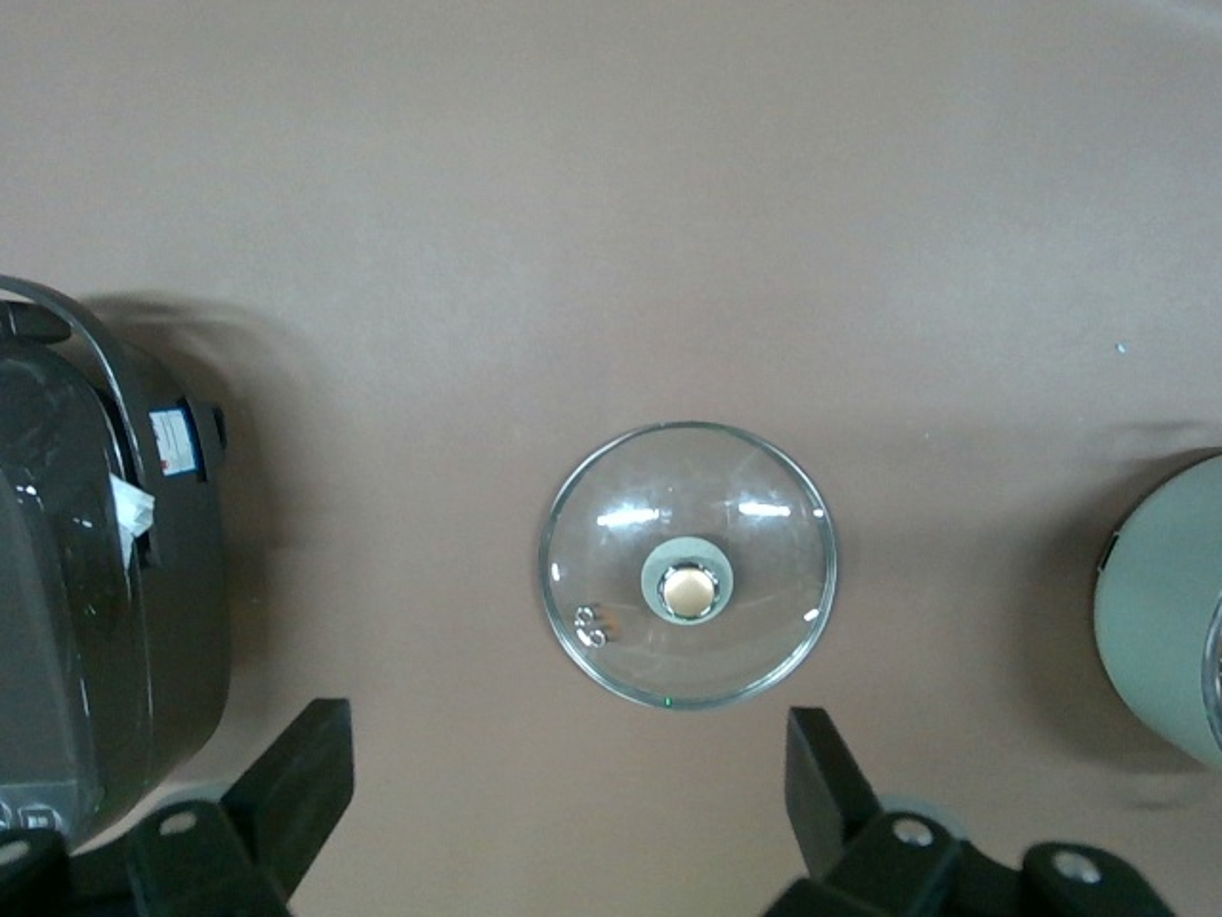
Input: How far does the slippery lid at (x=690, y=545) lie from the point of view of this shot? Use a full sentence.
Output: Relative to the camera, the slippery lid at (x=690, y=545) sits at a depth of 56.9 centimetres.
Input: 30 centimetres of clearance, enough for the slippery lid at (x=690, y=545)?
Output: Yes.
